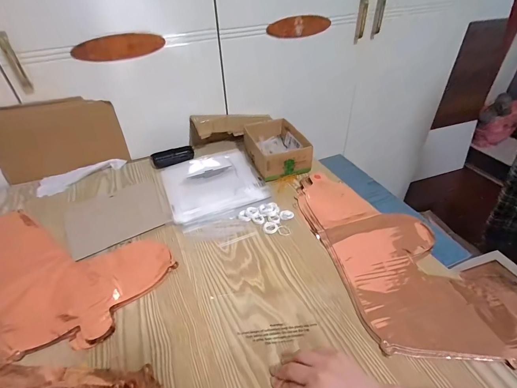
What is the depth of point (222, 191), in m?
0.674
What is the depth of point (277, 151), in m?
0.701
